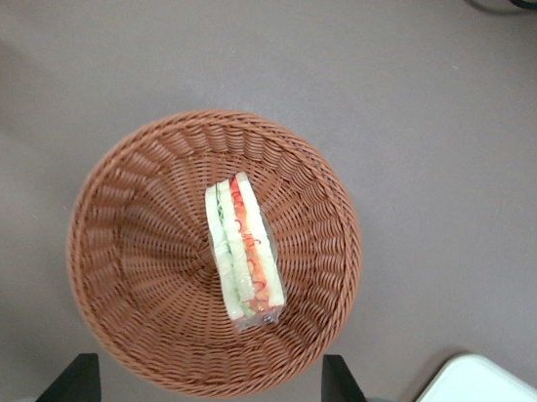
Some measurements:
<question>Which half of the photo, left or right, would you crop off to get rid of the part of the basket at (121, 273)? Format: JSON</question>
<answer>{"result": "left"}</answer>
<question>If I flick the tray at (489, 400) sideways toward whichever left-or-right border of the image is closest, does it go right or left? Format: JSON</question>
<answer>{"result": "right"}</answer>
